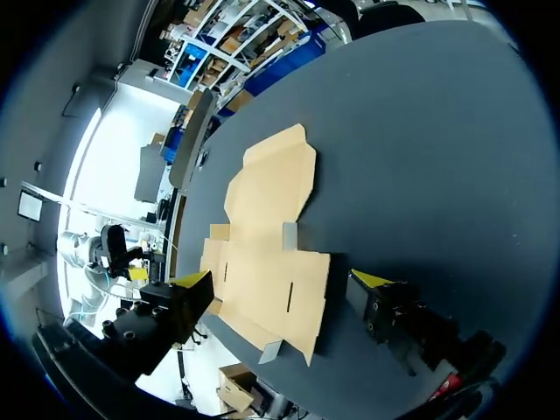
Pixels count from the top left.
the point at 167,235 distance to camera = 124.4 centimeters
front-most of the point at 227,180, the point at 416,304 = The point at 416,304
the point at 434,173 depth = 14.1 centimeters
